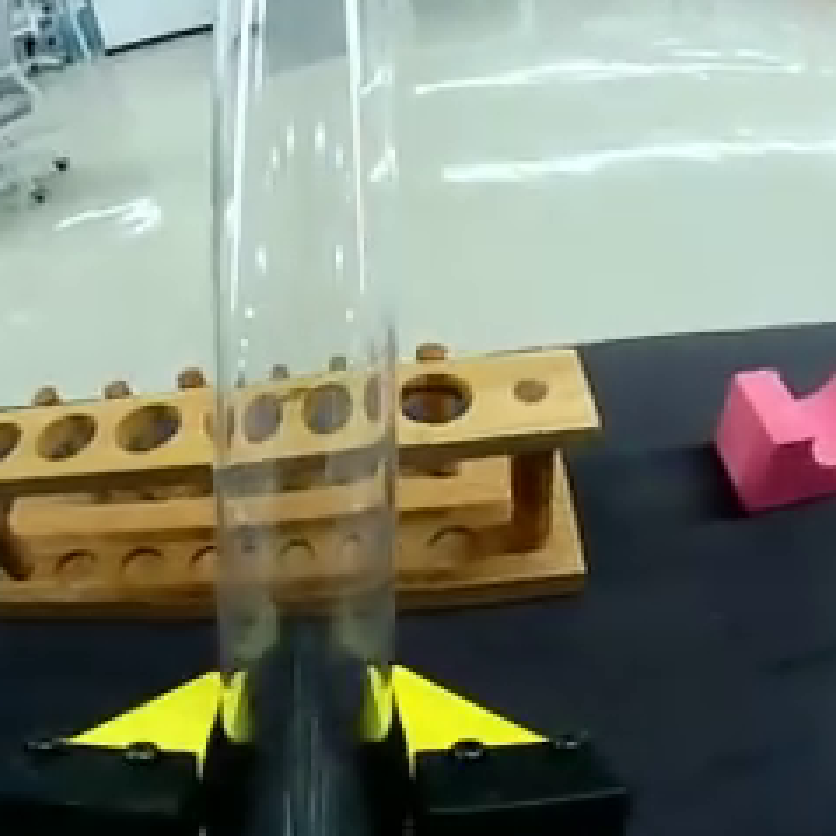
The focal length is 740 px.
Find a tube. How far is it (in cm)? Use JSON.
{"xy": [299, 162], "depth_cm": 8.1}
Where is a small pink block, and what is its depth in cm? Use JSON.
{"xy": [788, 449], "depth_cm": 23.4}
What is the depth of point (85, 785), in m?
0.072
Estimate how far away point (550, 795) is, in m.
0.069
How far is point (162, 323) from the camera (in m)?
1.907
